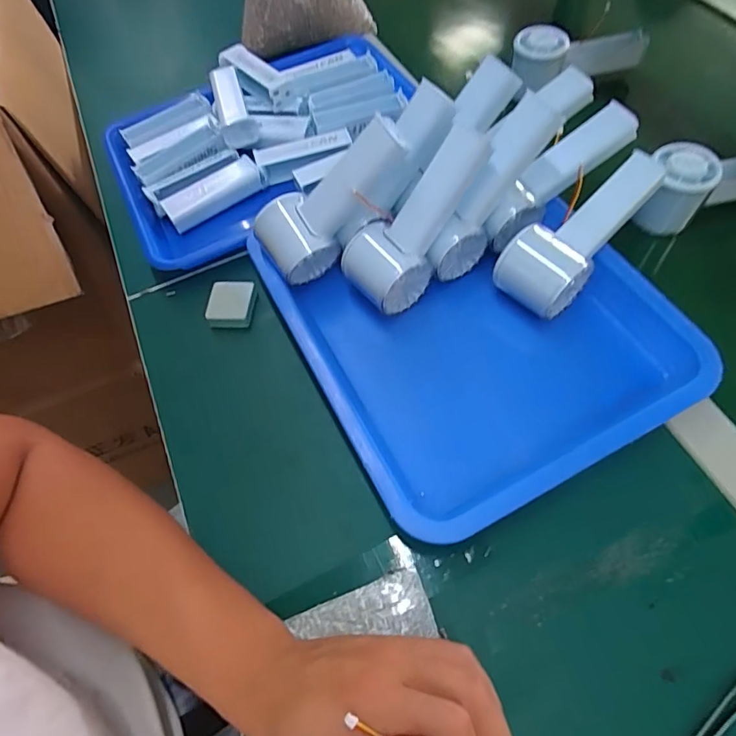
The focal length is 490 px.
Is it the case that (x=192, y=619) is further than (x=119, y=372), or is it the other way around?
(x=119, y=372)

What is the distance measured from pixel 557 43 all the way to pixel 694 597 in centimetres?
53.5

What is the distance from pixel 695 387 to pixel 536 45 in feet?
1.328

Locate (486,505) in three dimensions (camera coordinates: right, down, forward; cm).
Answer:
(7.6, 8.9, 31.7)

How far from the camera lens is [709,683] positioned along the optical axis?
0.284 m

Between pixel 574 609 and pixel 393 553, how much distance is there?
0.118m

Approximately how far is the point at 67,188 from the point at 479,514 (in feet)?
1.764

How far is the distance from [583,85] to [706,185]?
136mm

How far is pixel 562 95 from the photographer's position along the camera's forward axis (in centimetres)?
44.2

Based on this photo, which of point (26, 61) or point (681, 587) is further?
point (26, 61)

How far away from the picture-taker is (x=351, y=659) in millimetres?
250

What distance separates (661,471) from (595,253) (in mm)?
172

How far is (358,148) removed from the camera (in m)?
0.365

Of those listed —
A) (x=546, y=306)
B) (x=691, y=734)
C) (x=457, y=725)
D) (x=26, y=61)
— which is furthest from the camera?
(x=26, y=61)

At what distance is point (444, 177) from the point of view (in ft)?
1.221

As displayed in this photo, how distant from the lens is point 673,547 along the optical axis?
324 millimetres

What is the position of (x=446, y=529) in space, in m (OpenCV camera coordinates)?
(0.050, 0.103, 0.314)

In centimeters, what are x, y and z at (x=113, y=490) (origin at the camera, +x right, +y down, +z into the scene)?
(-16.6, 8.0, 32.1)

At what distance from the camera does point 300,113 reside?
0.541m

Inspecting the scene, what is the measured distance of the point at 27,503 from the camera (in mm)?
296

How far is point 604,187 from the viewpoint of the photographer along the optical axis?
39.6 cm

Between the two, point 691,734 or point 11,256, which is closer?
point 691,734

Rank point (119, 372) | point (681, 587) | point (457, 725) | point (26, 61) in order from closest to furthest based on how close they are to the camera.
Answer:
point (457, 725) → point (681, 587) → point (26, 61) → point (119, 372)
